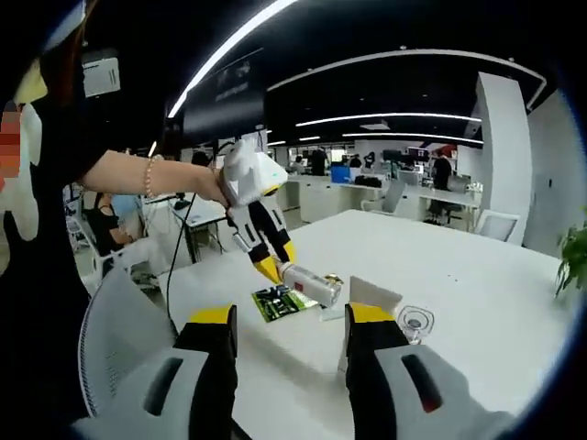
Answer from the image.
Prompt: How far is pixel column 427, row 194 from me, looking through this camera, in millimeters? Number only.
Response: 2047

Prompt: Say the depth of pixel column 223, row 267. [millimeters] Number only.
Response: 586

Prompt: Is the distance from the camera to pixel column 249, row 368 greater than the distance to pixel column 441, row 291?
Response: No

